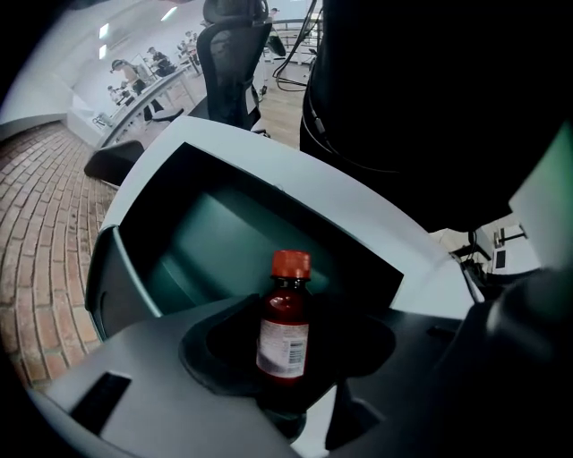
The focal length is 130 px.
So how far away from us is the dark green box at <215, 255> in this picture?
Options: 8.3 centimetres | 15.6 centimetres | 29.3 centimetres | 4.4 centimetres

15.6 centimetres

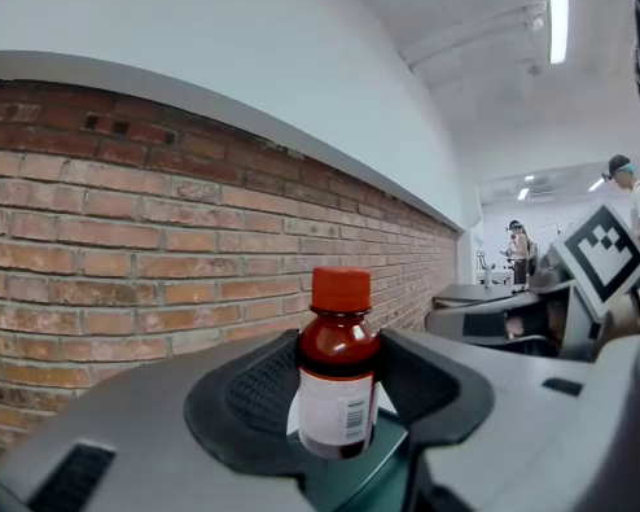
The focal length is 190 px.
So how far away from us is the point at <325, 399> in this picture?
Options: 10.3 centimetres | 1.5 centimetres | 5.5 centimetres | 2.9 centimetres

10.3 centimetres

